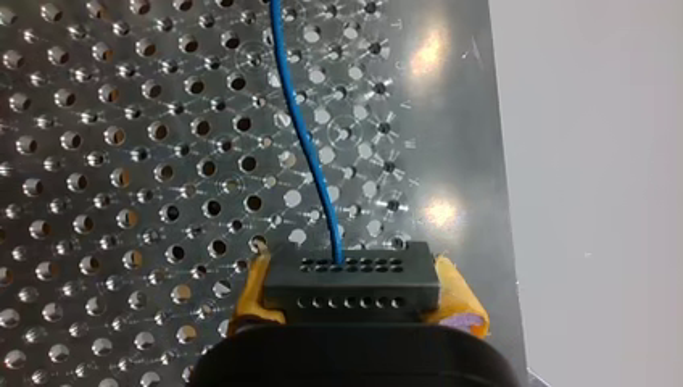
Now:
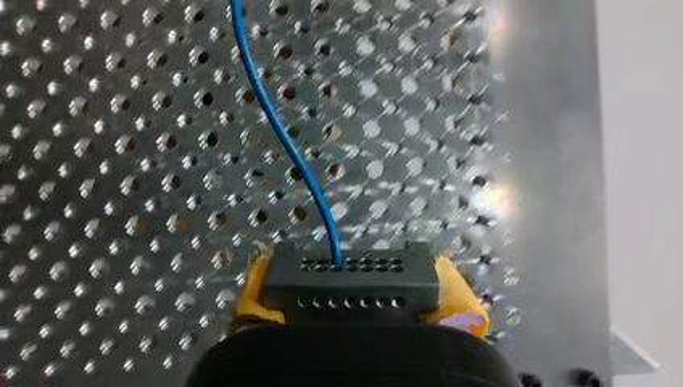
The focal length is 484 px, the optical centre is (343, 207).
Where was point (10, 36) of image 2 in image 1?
out of view
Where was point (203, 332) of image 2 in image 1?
out of view
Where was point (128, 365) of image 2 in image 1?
out of view
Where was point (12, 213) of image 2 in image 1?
out of view
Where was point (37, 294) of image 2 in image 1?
out of view
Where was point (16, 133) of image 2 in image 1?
out of view
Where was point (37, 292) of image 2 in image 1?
out of view
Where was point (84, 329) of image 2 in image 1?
out of view
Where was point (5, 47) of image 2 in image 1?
out of view
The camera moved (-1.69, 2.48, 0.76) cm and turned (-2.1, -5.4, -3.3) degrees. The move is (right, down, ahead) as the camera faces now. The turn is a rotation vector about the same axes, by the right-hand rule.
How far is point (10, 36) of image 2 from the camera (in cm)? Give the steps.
Match in image 1: out of view, so can't triangulate
Estimated depth ≈ 23.1 cm
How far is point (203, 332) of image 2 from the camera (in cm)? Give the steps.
Match in image 1: out of view, so can't triangulate
Estimated depth ≈ 24.3 cm
